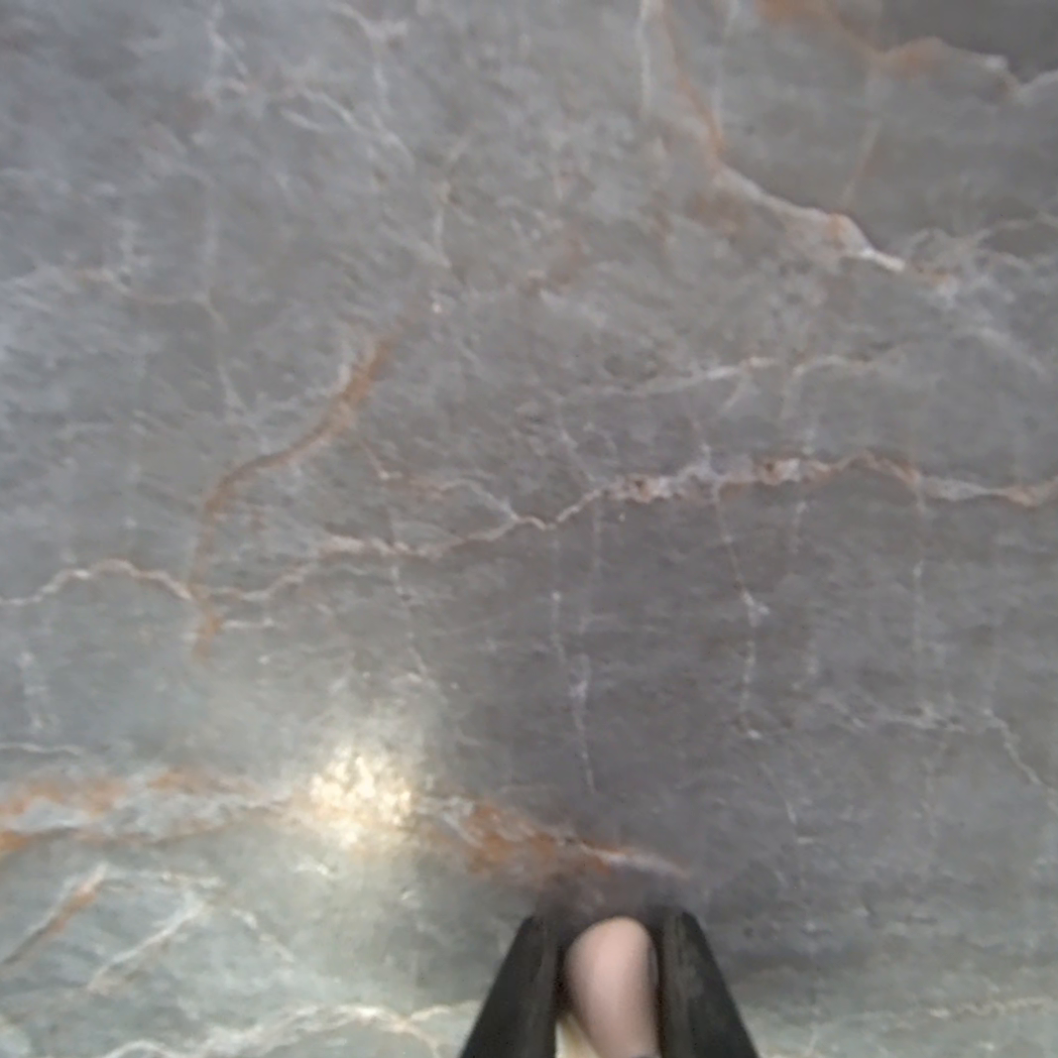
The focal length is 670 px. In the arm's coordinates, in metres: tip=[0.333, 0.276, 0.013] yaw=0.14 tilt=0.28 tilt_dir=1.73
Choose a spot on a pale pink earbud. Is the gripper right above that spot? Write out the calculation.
Pale pink earbud: at (611, 1038)
Spot straight below the gripper: (598, 953)
Error right in the image ≈ 0.002 m
Error up in the image ≈ -0.007 m
Image right, in the arm's axes = (cos(yaw), sin(yaw)) = (cos(0.14), sin(0.14)) = (0.990, 0.140)
Image up, in the arm's axes = (-sin(yaw), cos(yaw)) = (-0.140, 0.990)
Move = error right · image right + error up · image up = 0.002 · (0.990, 0.140) + (-0.007) · (-0.140, 0.990) = (0.003, -0.007) m
Target = tip + move = (0.333, 0.276) + (0.003, -0.007) = (0.336, 0.269) m
Distance to move = √(0.003² + (-0.007)²) = 0.008 m
Lined up (within 0.02 m)? 0.008 < 0.02, so yes
